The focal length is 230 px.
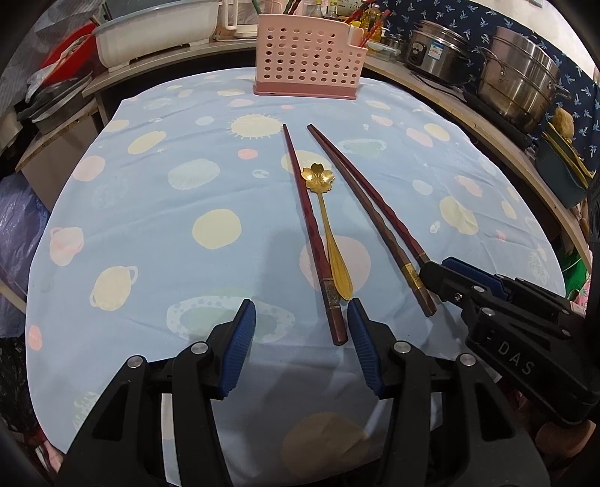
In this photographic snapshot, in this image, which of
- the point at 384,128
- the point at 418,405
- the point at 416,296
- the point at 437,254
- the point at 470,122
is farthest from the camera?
the point at 470,122

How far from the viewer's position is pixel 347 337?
119mm

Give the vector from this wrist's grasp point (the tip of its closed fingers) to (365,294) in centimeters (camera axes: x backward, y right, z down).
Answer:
(-0.8, 4.1, -0.3)

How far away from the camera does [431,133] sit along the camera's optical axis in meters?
0.32

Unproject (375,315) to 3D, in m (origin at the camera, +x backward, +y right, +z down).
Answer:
(-0.131, 0.045, 0.044)

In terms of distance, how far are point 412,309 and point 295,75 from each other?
14.41 inches

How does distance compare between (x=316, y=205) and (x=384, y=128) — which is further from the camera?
(x=384, y=128)

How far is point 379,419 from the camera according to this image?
94 mm

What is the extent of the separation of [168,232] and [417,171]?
0.26m

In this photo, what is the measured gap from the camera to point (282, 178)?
7.57 inches

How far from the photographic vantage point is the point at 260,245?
0.15m

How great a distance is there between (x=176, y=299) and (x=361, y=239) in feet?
0.43

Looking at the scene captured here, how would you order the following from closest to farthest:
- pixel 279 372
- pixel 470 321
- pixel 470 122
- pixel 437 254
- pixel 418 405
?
pixel 418 405 < pixel 470 321 < pixel 279 372 < pixel 437 254 < pixel 470 122

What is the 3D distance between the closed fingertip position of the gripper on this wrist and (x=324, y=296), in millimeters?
15

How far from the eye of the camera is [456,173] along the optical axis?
0.25m

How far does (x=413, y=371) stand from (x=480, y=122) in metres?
0.67

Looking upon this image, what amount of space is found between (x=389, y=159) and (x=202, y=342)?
0.818 feet

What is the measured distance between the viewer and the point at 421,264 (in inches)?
6.05

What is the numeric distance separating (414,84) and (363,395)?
70.8cm

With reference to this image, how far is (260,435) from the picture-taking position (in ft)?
0.28

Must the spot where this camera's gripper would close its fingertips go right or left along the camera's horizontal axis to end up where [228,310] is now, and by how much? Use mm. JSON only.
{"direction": "left", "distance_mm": 41}

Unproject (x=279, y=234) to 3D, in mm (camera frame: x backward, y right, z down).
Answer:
(-158, -15, -6)

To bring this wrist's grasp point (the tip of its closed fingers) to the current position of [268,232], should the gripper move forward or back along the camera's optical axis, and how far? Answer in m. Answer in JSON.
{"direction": "forward", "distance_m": 0.028}

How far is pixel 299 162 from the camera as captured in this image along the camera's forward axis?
0.21m

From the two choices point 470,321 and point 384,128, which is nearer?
point 470,321

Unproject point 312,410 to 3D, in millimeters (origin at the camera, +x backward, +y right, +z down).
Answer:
(-96, 6, 86)

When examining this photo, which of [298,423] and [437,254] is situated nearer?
[298,423]
